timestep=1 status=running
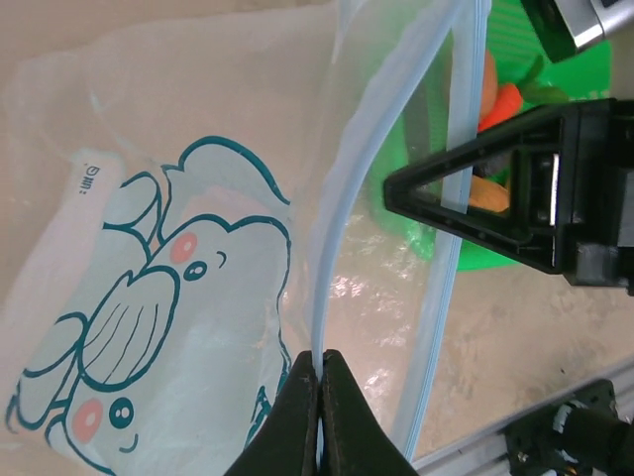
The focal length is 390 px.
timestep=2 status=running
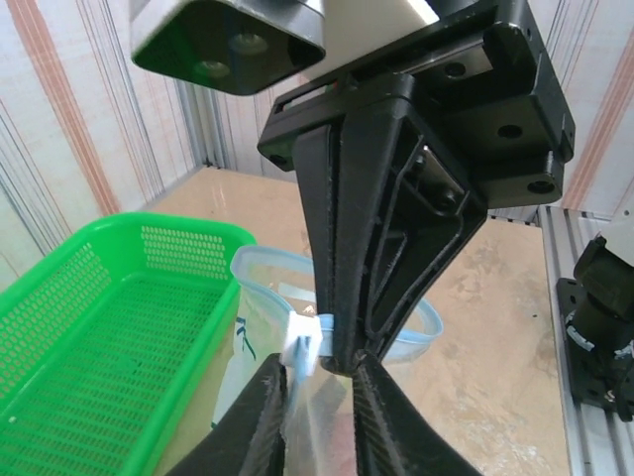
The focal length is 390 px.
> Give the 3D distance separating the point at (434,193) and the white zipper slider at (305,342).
0.075 metres
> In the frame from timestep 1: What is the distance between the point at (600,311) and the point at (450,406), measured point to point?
0.289 metres
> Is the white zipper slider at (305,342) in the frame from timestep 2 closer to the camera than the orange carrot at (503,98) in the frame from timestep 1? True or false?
true
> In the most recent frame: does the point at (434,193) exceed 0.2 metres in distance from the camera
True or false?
false
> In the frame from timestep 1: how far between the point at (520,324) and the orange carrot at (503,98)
0.268 metres
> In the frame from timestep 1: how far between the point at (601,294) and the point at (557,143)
0.515 metres
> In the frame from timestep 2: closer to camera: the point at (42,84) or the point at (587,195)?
the point at (42,84)
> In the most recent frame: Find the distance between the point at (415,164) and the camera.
0.121 metres
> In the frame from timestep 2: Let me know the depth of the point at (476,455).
0.382 metres
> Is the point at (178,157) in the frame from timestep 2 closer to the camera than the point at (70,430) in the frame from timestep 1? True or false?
false
